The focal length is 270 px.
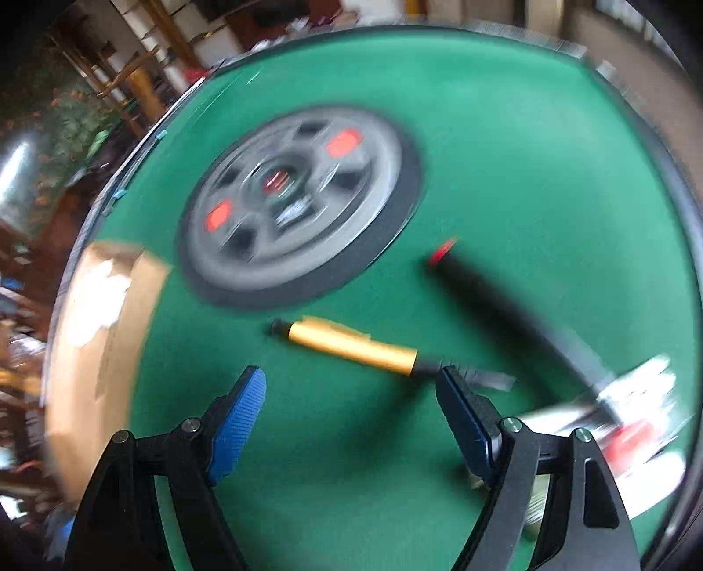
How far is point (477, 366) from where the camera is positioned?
12.9 cm

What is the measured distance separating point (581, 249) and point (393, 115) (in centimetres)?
19.5

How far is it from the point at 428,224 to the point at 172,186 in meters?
0.31

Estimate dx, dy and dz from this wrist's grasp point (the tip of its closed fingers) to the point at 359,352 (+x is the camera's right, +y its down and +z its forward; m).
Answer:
(0.004, -0.007, 0.011)

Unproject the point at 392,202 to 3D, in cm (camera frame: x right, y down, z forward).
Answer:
(2.9, -6.4, 17.5)

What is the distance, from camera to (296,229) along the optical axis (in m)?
0.19

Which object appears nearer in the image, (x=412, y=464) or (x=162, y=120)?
(x=412, y=464)

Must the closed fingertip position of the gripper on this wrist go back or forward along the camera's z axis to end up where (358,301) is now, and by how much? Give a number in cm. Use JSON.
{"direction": "forward", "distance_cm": 2.8}

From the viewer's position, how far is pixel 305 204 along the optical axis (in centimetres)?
19.3

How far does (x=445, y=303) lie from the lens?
144mm

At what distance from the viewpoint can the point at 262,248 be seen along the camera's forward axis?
189 millimetres

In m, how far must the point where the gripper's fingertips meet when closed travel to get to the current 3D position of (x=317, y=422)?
0.04

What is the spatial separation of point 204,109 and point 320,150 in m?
0.36

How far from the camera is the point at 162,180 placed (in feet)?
0.95

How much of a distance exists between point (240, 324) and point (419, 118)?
0.745 feet

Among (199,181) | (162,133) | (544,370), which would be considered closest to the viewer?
(544,370)

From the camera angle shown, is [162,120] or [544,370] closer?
[544,370]

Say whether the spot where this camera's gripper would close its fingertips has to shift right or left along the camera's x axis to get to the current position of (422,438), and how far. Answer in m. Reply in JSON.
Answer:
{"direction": "right", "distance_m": 0.037}

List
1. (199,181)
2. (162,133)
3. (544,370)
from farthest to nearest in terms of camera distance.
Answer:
(162,133), (199,181), (544,370)

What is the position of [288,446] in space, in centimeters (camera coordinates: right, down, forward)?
(-3.6, 8.8, 13.8)

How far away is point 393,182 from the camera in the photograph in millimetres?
180

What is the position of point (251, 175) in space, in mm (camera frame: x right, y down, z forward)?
(-92, -113, 224)

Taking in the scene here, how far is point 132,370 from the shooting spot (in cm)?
17.2

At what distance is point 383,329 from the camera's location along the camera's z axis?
0.487ft

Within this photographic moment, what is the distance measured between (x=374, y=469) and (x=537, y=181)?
0.22m

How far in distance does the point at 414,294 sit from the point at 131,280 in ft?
0.70

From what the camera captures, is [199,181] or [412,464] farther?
[199,181]
